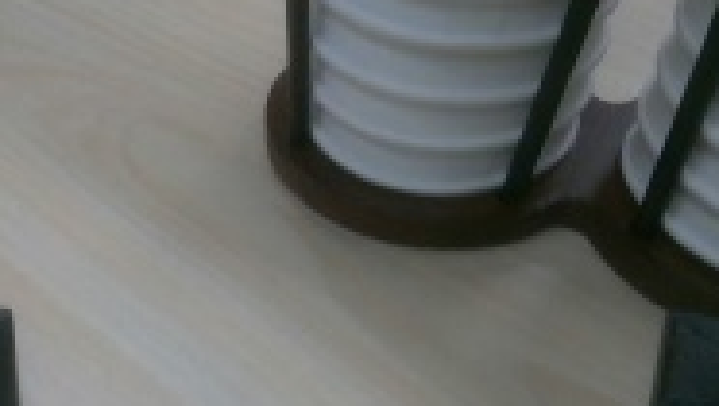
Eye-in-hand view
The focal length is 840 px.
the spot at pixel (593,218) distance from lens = 25.0 cm
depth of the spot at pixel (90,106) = 29.6 cm
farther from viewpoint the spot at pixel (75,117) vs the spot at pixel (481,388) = The spot at pixel (75,117)
